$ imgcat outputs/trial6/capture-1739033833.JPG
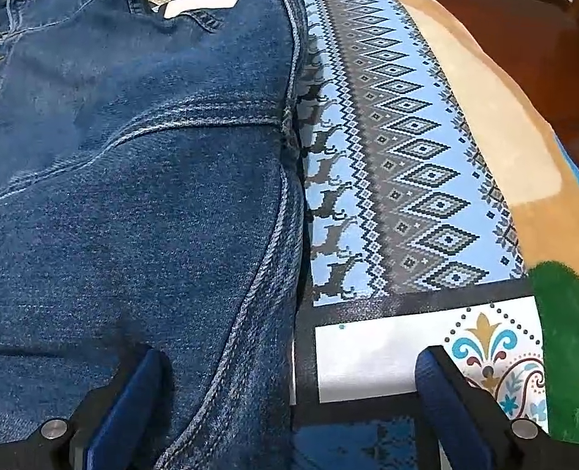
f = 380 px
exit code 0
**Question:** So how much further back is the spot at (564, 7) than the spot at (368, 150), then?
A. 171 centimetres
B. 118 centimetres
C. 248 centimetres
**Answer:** B

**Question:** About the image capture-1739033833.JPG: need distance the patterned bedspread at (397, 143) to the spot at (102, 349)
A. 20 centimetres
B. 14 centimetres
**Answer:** B

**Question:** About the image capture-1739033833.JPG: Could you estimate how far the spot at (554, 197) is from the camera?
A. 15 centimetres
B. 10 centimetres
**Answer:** A

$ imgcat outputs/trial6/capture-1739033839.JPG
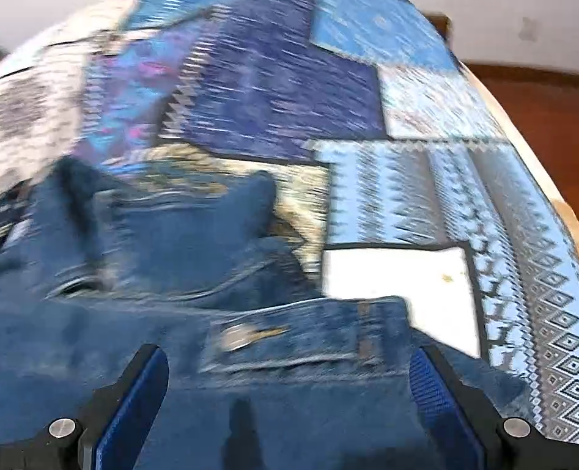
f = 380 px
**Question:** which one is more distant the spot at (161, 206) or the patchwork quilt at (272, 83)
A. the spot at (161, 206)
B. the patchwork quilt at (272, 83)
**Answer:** B

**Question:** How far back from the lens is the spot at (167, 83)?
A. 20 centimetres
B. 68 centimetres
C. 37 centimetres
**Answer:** C

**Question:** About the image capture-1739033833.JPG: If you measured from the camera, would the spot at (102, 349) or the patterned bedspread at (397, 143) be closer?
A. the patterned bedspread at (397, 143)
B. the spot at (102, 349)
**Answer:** B

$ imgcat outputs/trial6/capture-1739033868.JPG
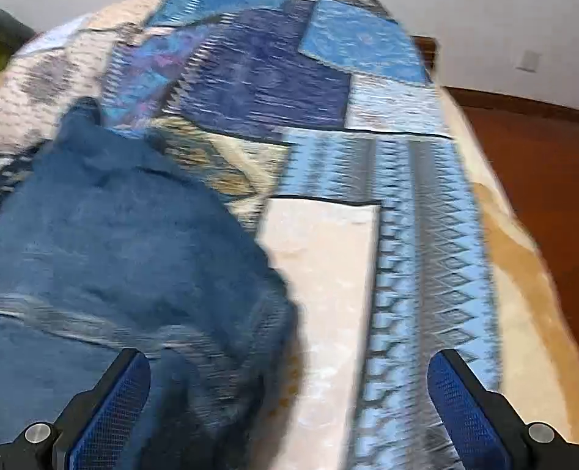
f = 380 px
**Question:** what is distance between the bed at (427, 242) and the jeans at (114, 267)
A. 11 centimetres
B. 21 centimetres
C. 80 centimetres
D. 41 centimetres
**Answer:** B

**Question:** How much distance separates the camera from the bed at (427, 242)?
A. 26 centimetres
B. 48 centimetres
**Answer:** A

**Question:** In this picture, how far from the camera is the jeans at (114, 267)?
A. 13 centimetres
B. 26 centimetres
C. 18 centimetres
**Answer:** C

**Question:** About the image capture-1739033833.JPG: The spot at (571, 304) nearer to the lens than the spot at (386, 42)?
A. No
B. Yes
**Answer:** B

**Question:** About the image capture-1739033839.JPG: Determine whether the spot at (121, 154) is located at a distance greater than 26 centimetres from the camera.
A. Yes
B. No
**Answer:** A

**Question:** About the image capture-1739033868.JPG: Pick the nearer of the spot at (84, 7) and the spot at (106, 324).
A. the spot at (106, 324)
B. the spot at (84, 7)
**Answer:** A

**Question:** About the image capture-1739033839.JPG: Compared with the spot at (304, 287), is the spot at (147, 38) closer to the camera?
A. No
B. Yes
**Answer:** A

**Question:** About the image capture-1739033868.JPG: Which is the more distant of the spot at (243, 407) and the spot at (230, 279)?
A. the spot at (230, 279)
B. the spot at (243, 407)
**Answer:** A

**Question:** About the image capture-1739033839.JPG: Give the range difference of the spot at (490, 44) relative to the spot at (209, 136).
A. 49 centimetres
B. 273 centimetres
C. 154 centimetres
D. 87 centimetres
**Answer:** D

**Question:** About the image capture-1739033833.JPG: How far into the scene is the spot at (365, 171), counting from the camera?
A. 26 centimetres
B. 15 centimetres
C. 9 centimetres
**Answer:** B

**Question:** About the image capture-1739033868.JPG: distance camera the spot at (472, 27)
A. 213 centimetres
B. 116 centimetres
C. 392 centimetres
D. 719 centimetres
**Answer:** B

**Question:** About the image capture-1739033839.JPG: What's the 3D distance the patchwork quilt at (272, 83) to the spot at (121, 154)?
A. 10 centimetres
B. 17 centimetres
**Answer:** B

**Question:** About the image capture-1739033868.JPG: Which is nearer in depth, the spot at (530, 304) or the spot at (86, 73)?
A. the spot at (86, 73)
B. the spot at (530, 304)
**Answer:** B

